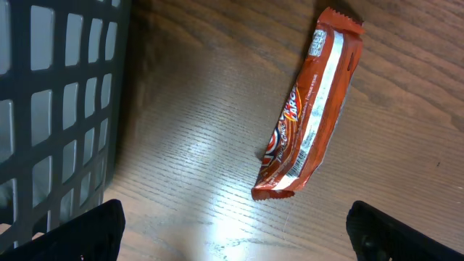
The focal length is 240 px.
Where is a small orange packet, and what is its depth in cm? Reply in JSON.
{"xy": [297, 146], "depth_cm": 20.5}
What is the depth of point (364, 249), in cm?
8.5
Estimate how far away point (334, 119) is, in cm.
19.7
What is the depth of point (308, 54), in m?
0.187
